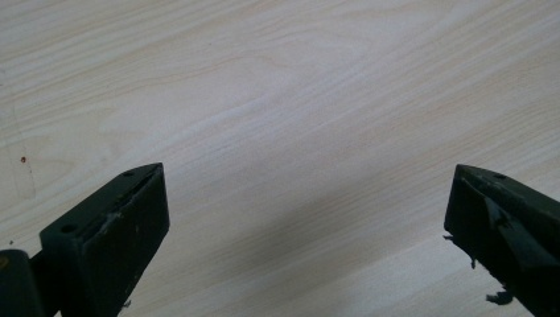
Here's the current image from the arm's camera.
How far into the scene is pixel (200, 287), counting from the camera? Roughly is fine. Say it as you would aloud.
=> one hundred forty millimetres
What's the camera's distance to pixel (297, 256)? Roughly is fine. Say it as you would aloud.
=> one hundred forty-two millimetres
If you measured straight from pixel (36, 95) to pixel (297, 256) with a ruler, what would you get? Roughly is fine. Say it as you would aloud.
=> one hundred seventy-eight millimetres
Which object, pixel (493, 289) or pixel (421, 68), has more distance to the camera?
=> pixel (421, 68)
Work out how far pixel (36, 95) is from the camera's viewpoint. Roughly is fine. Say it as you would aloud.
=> one hundred sixty-nine millimetres
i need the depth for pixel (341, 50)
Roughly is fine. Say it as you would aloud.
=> one hundred sixty-nine millimetres
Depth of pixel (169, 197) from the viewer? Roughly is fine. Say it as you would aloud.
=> one hundred fifty-one millimetres
